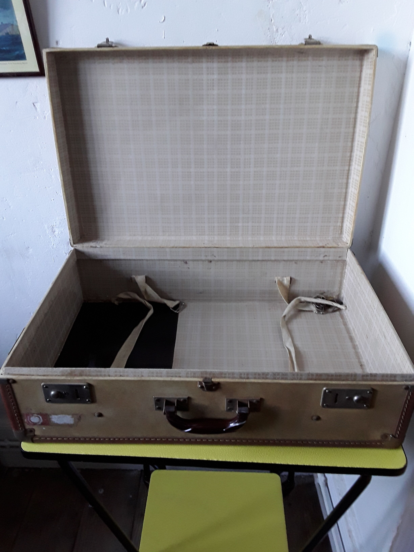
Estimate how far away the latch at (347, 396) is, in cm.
61.5
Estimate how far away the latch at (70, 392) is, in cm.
63.0
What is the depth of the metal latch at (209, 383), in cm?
61.0
